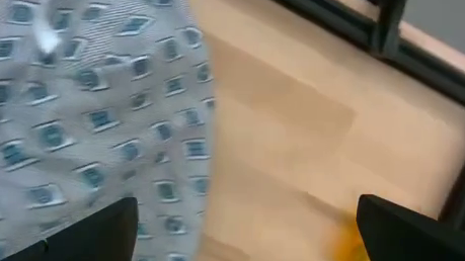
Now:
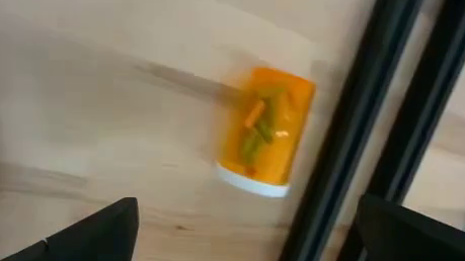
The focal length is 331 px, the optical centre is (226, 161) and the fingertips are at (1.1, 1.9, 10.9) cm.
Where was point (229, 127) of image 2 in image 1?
[344, 241]
